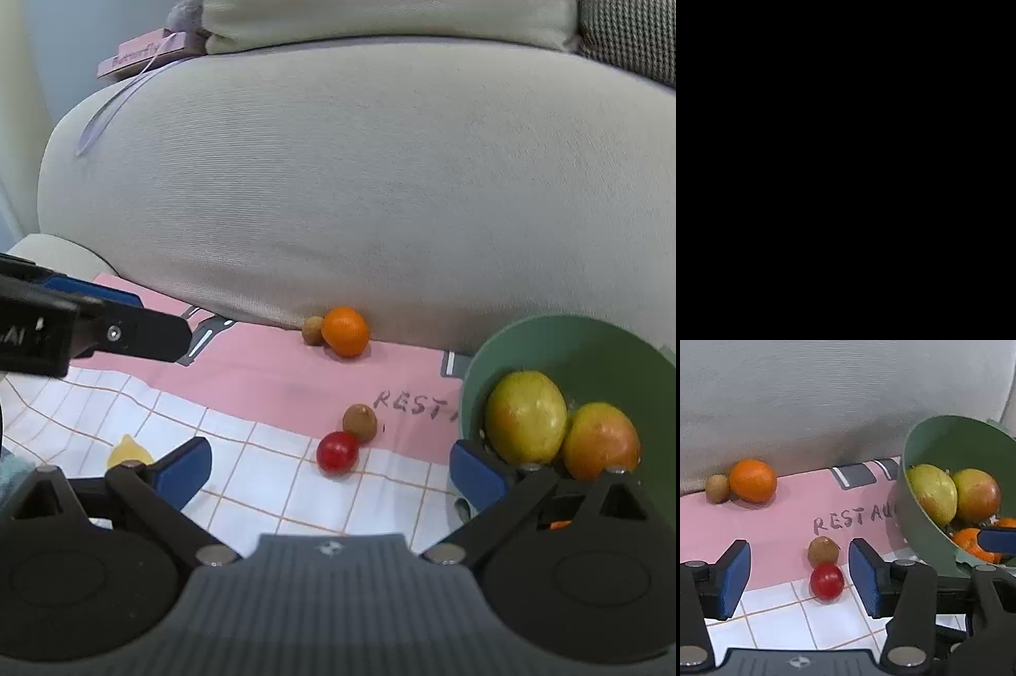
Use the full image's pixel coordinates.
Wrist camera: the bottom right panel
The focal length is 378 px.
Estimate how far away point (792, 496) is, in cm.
37.2
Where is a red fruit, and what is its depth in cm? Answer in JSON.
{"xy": [827, 581], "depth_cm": 27.4}
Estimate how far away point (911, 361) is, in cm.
37.0
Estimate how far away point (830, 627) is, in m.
0.263
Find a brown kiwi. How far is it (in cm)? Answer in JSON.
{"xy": [823, 550], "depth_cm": 29.7}
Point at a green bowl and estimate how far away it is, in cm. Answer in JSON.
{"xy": [927, 436], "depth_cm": 38.1}
